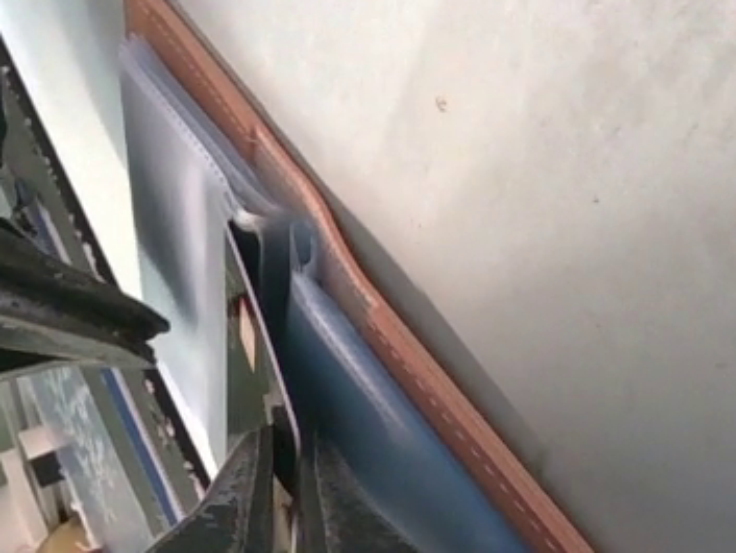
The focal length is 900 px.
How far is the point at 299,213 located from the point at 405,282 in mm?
26

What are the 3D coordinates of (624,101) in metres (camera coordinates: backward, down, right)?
(-0.084, -0.016, 0.023)

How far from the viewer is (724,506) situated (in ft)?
0.286

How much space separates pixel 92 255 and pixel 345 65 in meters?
0.231

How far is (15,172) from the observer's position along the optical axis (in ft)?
1.353

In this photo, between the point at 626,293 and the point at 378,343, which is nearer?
the point at 626,293

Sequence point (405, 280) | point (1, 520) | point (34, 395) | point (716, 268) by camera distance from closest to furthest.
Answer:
point (716, 268) < point (405, 280) < point (34, 395) < point (1, 520)

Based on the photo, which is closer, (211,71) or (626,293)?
(626,293)

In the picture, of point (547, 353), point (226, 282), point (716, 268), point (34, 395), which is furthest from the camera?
point (34, 395)

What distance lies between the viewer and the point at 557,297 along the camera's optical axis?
0.329 feet

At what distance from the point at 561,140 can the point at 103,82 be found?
17.9 centimetres

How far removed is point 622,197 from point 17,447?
1.025 metres

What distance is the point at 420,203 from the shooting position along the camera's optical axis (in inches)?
4.70

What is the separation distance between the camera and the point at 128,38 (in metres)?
0.194

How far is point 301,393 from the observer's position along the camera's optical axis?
0.489 feet

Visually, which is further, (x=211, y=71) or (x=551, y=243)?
(x=211, y=71)

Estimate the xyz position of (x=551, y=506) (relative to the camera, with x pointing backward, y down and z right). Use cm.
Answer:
(-11.0, 2.8, 2.2)

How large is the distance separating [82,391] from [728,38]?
43.3 centimetres

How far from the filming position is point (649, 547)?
0.324 ft

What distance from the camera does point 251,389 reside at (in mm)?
157

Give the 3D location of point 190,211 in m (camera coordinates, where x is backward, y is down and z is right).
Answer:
(-0.169, -0.012, -0.034)

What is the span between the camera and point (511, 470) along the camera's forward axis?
0.372 feet
